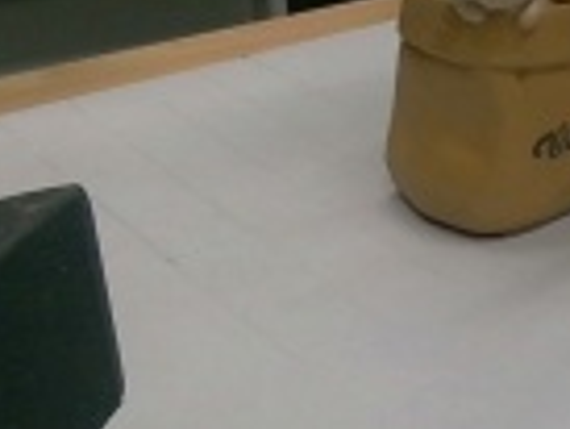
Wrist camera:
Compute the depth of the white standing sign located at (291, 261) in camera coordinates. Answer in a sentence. I don't see the white standing sign anywhere in the frame.
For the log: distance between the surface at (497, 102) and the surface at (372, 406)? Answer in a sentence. It's about 4.2in.
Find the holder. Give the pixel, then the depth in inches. (505, 106), 11.1in
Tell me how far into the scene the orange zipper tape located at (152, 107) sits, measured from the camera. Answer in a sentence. I can't see the orange zipper tape here.
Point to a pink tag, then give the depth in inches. I can't spot any pink tag.
